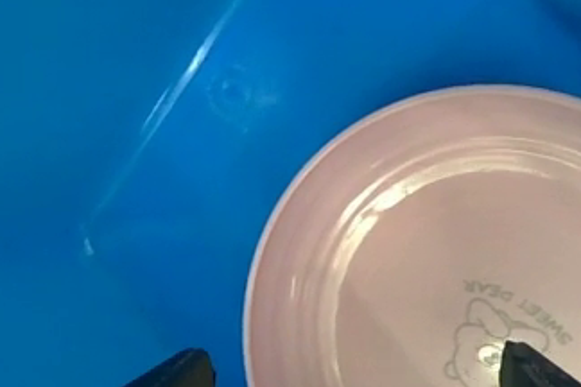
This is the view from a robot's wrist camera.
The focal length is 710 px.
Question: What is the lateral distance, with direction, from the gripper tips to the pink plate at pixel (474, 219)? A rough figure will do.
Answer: 4 centimeters to the right

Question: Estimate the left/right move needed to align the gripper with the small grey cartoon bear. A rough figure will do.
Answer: 4 centimeters to the right

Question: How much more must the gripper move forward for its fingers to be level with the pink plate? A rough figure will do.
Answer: About 9 centimeters

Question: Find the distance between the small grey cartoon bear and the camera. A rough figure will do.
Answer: About 26 centimeters

